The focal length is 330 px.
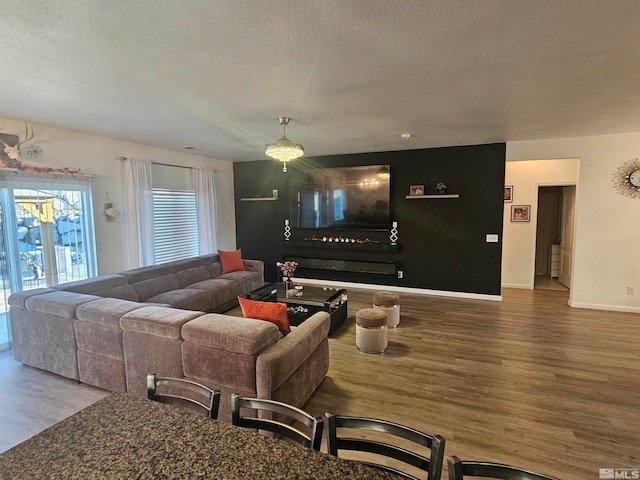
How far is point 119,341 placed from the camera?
9.14 feet

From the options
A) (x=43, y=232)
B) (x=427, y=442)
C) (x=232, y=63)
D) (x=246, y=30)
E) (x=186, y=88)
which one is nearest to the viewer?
(x=427, y=442)

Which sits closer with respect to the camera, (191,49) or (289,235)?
(191,49)

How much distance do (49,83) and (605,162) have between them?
704cm

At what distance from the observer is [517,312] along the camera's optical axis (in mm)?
5172

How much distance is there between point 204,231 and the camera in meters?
6.87

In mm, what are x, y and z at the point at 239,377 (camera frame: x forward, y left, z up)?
(2303, 565, -965)

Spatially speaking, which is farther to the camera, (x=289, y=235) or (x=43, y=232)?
(x=289, y=235)

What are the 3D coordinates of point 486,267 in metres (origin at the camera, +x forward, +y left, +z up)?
(5.82, -2.95, -0.49)

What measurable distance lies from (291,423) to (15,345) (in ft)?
10.0

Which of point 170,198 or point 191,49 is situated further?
point 170,198

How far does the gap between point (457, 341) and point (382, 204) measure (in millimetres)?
3011

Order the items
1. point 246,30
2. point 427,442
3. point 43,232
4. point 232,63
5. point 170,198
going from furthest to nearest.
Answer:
point 170,198 → point 43,232 → point 232,63 → point 246,30 → point 427,442

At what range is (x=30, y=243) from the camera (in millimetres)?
4121

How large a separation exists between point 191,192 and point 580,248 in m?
7.01

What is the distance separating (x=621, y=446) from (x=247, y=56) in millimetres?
3776

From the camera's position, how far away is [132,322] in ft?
8.82

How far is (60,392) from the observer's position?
295cm

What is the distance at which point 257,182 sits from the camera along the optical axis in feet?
24.8

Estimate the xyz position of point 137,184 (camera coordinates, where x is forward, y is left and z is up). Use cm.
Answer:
(538, 299, 91)

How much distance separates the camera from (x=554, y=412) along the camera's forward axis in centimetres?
265

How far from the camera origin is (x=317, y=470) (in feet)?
3.25

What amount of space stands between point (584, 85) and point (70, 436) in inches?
165
